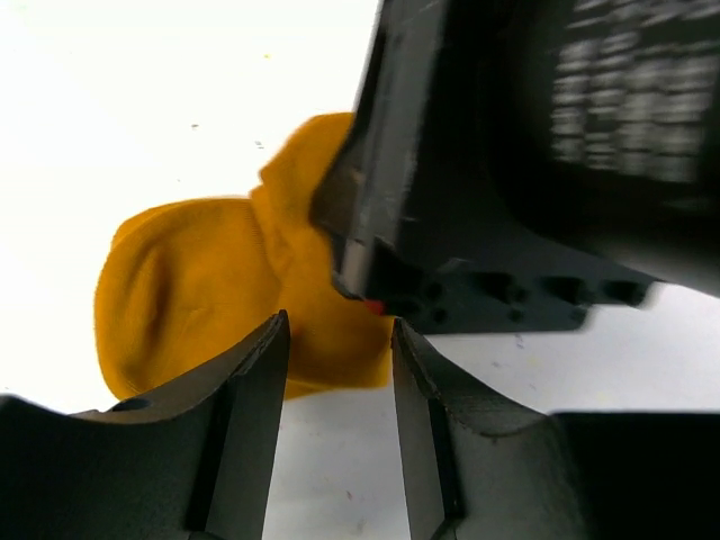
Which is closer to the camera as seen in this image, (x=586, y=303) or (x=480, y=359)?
(x=586, y=303)

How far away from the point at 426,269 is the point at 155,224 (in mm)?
123

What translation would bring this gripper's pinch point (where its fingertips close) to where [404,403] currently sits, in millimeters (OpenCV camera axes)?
(17, 15, -40)

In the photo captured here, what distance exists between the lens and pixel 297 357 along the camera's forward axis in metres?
0.17

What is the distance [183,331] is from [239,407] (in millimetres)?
89

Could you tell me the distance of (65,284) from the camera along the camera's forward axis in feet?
0.54

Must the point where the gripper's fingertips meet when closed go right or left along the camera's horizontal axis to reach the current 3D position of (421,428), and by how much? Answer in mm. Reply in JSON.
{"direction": "right", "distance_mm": 17}

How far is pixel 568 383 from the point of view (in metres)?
0.21

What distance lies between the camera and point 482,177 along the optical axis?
0.228ft

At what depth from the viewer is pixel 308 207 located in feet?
0.53

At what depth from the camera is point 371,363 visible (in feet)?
0.57

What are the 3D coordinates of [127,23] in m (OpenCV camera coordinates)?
(-0.092, -0.099, 0.173)

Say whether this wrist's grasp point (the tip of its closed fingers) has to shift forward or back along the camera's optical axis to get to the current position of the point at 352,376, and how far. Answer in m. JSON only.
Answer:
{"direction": "forward", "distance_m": 0.023}

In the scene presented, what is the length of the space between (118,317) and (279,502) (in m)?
0.10

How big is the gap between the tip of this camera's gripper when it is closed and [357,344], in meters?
0.02

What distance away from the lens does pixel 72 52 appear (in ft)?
0.55

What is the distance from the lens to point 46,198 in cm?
16.4

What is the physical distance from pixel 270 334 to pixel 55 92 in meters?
0.13

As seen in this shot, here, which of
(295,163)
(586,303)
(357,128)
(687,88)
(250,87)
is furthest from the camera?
(250,87)

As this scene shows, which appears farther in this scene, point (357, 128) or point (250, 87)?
point (250, 87)

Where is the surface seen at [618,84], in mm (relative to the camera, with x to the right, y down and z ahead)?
(28, -20, 47)

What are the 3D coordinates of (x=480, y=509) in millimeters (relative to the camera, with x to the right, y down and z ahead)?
(15, 29, 54)

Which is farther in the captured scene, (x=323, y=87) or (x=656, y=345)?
(x=656, y=345)

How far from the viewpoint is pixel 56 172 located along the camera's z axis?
0.17 m

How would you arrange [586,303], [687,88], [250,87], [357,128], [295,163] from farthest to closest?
[250,87] > [295,163] > [357,128] > [586,303] > [687,88]
